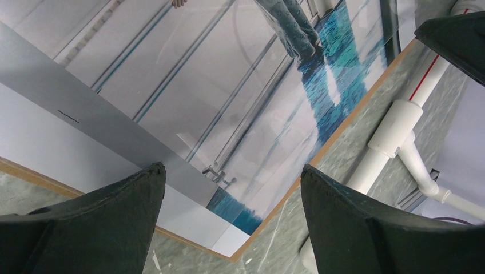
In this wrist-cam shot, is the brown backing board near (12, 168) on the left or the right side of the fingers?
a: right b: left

b

